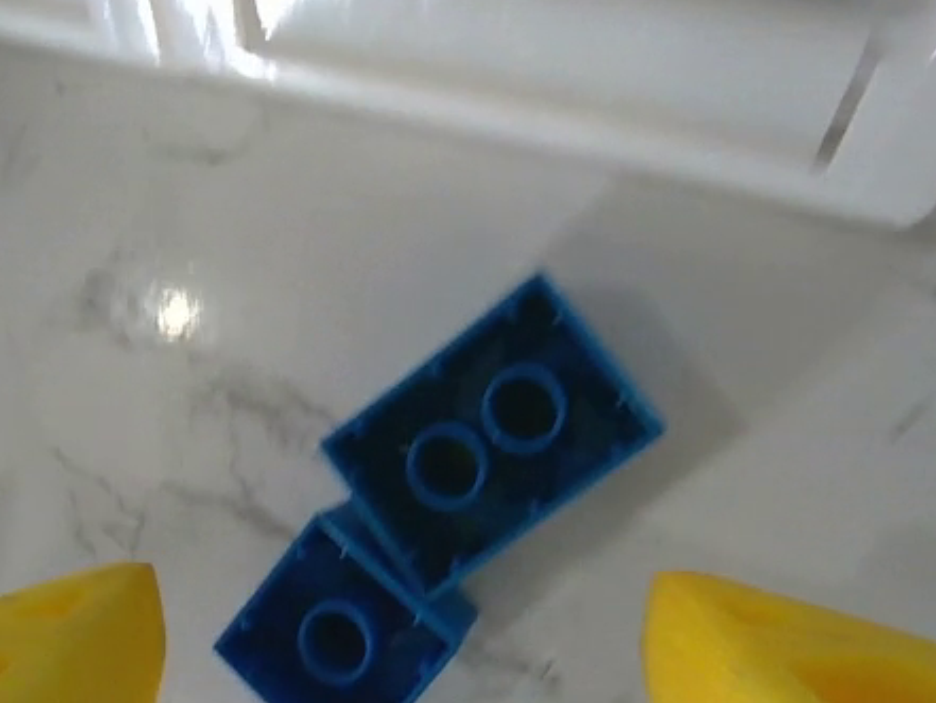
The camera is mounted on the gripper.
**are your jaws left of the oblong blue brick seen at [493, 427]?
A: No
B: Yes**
B

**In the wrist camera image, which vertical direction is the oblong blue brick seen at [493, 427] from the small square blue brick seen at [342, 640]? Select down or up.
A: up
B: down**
A

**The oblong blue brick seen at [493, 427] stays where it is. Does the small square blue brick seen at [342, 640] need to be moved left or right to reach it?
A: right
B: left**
A

